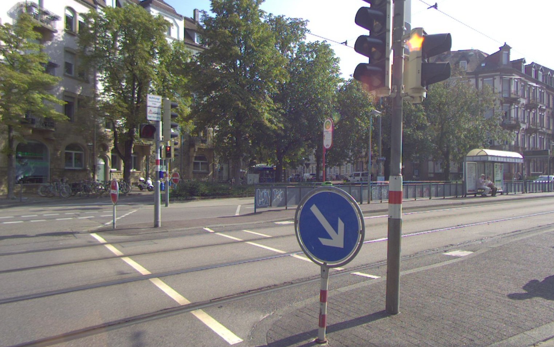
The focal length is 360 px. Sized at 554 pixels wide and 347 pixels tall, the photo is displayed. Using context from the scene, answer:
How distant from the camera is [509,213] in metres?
12.9

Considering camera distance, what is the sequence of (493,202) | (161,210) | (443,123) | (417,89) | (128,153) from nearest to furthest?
(417,89) → (161,210) → (493,202) → (128,153) → (443,123)

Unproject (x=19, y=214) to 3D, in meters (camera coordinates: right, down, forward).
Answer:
(-8.67, 1.33, 12.22)

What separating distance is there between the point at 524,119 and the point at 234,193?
176ft

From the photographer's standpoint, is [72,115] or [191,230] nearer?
[191,230]

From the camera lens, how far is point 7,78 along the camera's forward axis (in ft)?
58.4

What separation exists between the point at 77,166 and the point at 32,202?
1310 cm

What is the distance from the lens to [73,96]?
29.1 metres

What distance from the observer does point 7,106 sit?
1785 centimetres

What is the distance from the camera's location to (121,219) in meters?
11.0

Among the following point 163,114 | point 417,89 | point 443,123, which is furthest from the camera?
point 443,123

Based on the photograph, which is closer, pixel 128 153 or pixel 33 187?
pixel 33 187

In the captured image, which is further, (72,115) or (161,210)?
(72,115)

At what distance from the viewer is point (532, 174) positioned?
51.0m

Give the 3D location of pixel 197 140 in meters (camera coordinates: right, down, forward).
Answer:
(-9.30, -3.75, 41.84)

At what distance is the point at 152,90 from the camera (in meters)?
28.7

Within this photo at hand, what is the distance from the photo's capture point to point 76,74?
26.6 metres

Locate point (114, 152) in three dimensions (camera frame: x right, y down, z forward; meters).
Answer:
(-15.36, -1.89, 34.11)

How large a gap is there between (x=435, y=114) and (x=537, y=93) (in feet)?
117

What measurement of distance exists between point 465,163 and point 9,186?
2642 cm

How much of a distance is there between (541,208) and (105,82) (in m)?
30.3

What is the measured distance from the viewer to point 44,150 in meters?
26.9

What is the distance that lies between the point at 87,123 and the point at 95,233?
25.5 m
